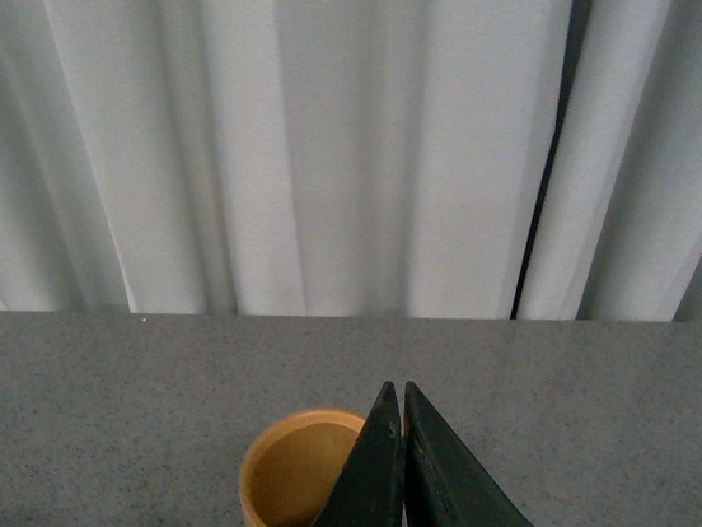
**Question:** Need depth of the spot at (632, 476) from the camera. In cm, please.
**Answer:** 39.2

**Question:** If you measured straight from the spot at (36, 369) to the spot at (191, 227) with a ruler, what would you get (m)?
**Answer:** 0.205

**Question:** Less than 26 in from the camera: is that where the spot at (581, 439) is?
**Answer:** yep

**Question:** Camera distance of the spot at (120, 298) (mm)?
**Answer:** 583

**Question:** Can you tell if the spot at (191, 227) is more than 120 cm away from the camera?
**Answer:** nope

